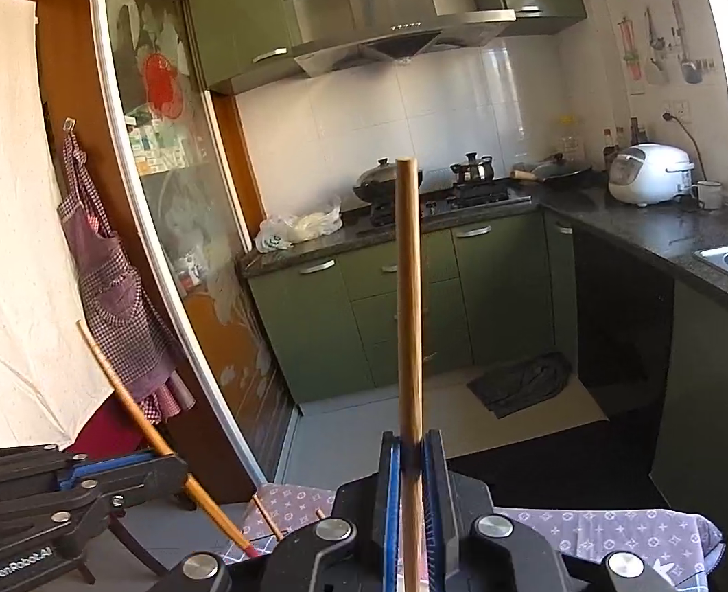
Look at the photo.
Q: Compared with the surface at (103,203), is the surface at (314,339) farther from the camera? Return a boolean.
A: true
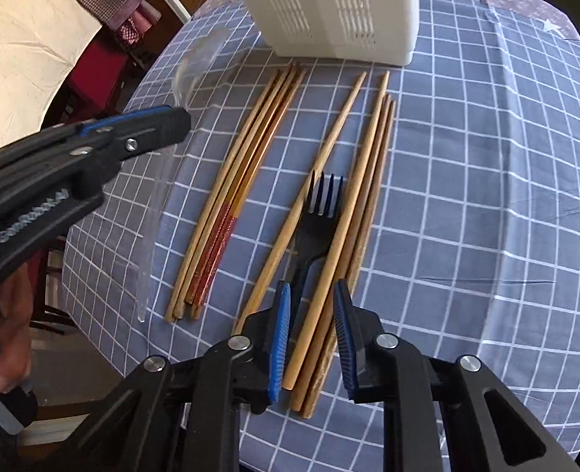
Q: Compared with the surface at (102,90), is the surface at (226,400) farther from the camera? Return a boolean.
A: false
